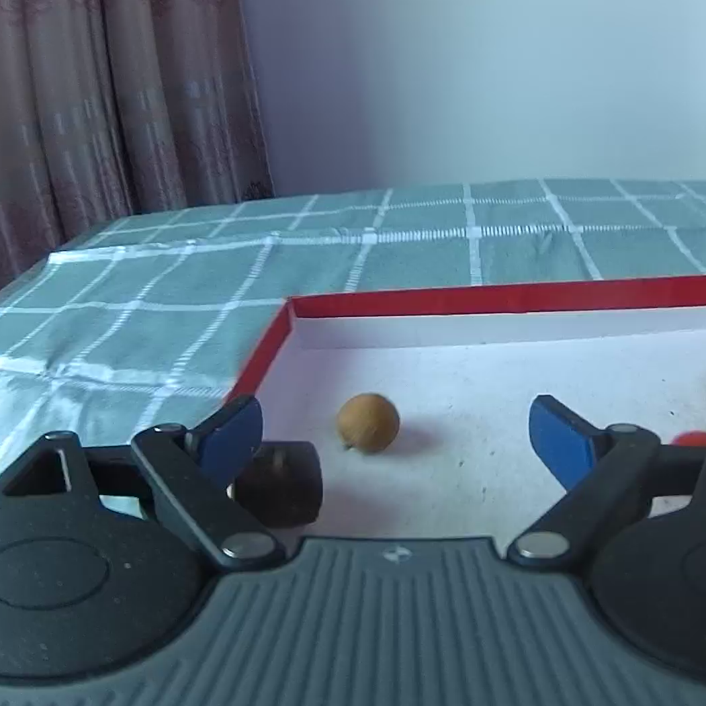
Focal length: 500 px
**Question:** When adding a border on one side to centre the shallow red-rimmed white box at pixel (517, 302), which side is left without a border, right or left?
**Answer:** left

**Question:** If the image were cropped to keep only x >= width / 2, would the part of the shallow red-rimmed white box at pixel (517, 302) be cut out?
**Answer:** no

